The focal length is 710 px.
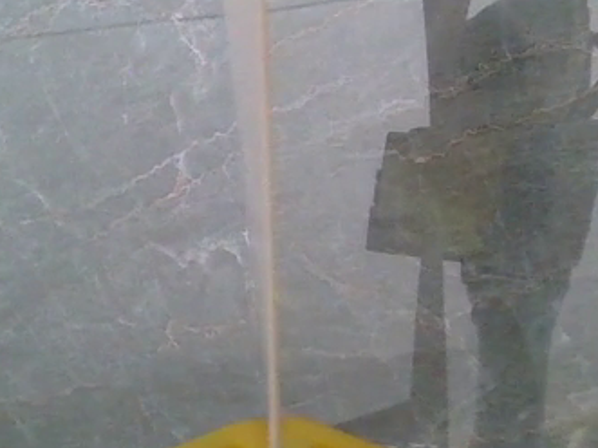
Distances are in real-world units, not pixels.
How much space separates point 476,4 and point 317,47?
4.7 centimetres

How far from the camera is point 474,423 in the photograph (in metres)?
0.224

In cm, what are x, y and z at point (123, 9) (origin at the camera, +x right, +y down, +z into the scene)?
(-5.5, -6.8, 21.8)

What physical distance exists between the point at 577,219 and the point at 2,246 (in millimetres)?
191

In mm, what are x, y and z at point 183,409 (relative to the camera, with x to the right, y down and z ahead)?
(-40, 64, 247)

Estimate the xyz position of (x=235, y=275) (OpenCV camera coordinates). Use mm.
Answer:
(-21, 17, 231)

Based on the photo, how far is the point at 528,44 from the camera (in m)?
0.194

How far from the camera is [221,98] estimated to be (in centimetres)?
21.8

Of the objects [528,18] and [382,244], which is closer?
[528,18]

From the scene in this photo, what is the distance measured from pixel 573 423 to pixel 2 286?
0.645ft

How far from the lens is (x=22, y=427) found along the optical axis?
0.266m

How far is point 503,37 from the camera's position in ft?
0.640

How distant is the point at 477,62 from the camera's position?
198mm

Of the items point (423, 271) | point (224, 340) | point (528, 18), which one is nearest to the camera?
point (528, 18)

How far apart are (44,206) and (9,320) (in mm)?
47

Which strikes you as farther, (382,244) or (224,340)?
(224,340)

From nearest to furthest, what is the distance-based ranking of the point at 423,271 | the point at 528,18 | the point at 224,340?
1. the point at 528,18
2. the point at 423,271
3. the point at 224,340

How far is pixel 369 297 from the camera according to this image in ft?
0.729

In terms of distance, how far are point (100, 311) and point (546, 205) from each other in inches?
5.93

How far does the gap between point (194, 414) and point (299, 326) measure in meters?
0.052

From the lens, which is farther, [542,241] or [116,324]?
[116,324]

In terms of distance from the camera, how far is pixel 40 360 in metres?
0.257

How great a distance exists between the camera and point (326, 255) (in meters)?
0.222
